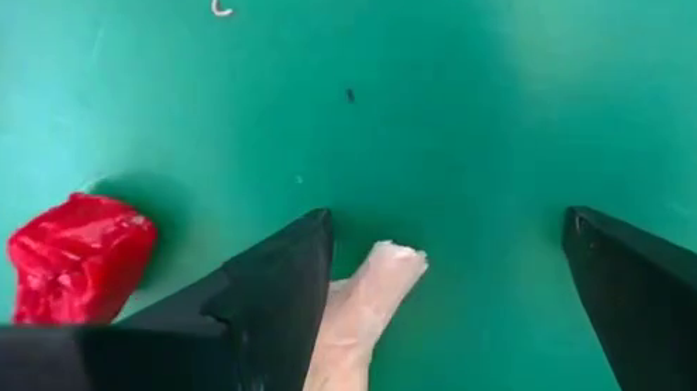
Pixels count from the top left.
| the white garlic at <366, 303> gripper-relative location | Left 0.02 m; down 0.02 m; back 0.00 m. |
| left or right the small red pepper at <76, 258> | Left. |
